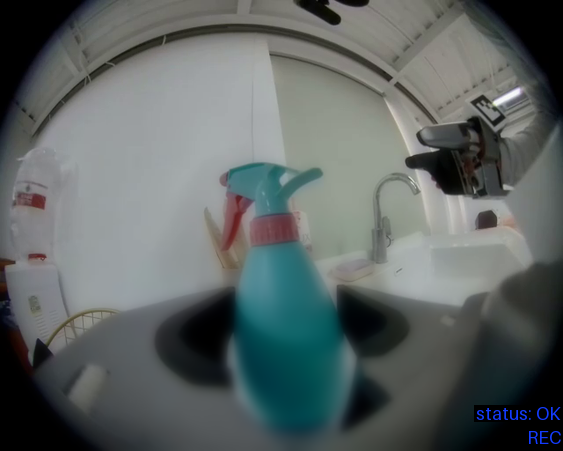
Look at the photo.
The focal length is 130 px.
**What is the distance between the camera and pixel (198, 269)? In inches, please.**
10.6 inches or so.

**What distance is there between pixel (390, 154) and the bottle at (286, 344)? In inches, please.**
Close to 52.7 inches.

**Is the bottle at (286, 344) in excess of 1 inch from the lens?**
yep

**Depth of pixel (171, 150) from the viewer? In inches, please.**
11.4 inches, roughly.

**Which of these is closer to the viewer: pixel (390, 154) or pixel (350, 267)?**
Looks like pixel (350, 267).

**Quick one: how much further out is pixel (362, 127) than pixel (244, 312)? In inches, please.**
Estimated 28.5 inches.

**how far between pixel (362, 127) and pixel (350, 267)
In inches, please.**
It comes to 42.5 inches.

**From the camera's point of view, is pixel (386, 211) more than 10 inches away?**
yep

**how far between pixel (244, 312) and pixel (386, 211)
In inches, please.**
approx 37.2 inches

